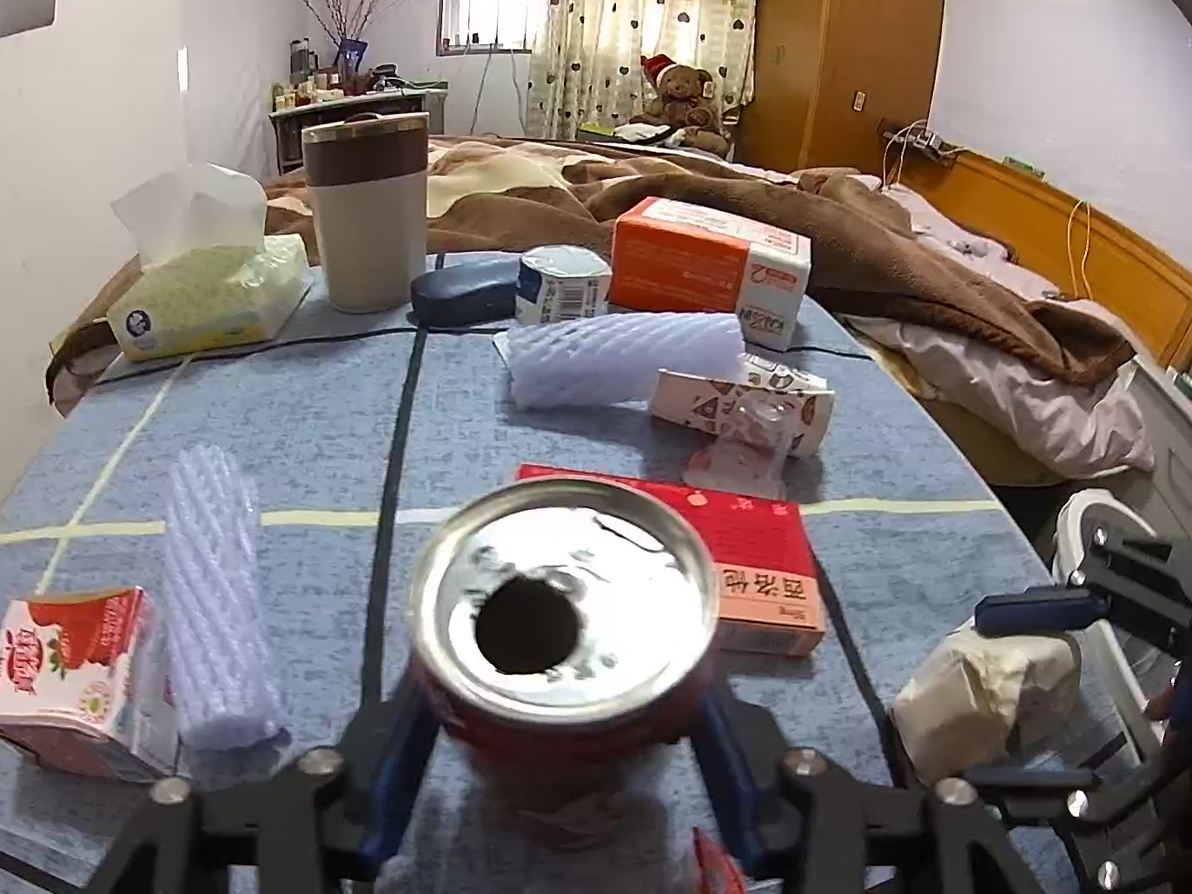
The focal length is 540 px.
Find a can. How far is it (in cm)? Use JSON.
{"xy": [565, 599], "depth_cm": 8.5}
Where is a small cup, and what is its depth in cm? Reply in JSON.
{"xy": [367, 163], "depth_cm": 25.7}
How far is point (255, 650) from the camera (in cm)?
12.9
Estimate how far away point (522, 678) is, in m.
0.077
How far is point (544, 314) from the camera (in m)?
0.248
